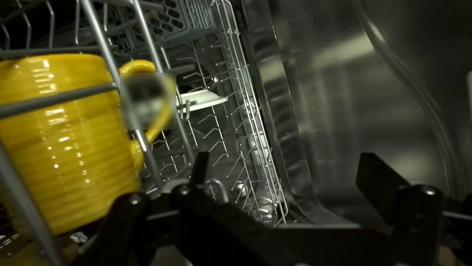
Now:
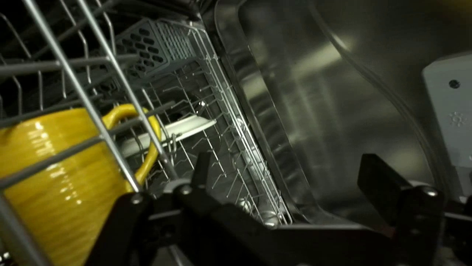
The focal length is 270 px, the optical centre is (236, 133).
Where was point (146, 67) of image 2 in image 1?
[164, 30]
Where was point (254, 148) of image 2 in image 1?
[262, 133]
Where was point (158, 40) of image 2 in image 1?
[180, 4]
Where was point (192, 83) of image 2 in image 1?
[207, 57]
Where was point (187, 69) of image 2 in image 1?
[205, 41]
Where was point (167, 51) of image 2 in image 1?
[188, 18]
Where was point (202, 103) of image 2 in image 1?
[215, 79]
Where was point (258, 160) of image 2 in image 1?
[264, 145]
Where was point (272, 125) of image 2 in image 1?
[283, 113]
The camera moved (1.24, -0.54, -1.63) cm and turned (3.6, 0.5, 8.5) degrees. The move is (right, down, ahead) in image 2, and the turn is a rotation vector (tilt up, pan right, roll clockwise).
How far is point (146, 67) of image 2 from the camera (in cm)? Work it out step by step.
In image 1: (164, 30)
Lens distortion: small
Corrected for the turn = (164, 30) rotated by (-3.6, -0.5, -8.5) degrees = (150, 60)
Disparity in y = 60 - 67 = -7 px, too small to triangulate
Depth by eye ≈ 46.3 cm
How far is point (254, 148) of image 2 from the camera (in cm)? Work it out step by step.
In image 1: (262, 133)
Lens distortion: small
Corrected for the turn = (262, 133) rotated by (-3.6, -0.5, -8.5) degrees = (261, 146)
Disparity in x = 261 - 254 = 7 px, too small to triangulate
Depth by eye ≈ 66.0 cm
